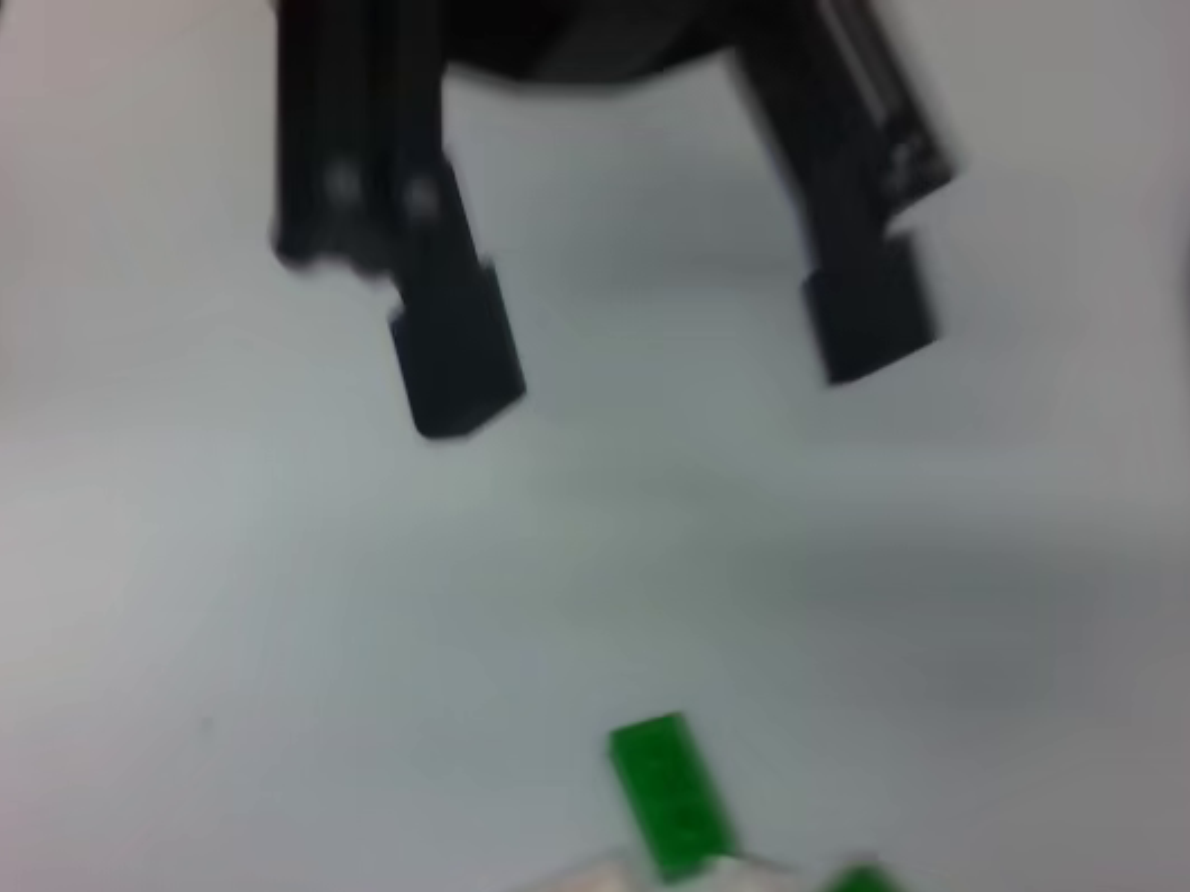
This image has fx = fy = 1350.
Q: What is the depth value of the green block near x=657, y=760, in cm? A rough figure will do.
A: 28 cm
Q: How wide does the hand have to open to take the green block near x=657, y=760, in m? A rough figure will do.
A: 0.02 m
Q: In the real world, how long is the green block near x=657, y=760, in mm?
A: 33 mm
